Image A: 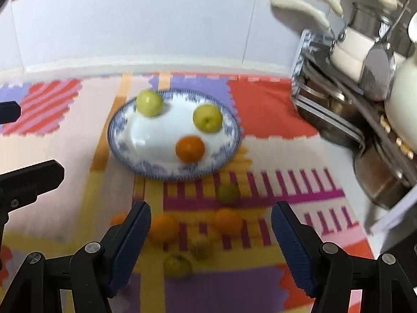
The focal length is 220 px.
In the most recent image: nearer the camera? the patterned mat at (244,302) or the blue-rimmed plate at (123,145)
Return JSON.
{"value": "patterned mat"}
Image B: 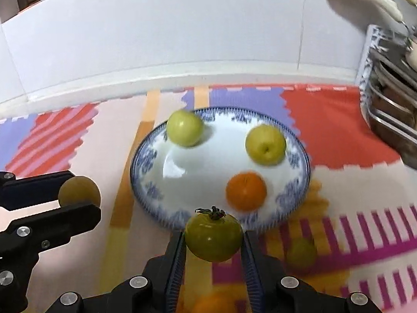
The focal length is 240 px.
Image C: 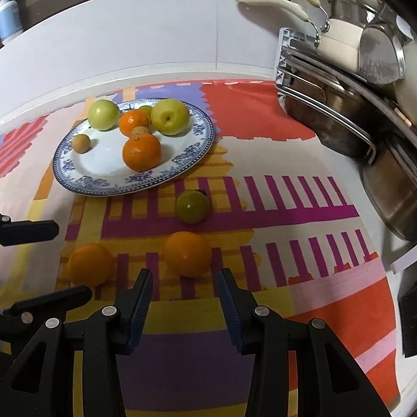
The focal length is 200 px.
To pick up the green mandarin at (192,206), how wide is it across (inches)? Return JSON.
{"value_in": 1.2}
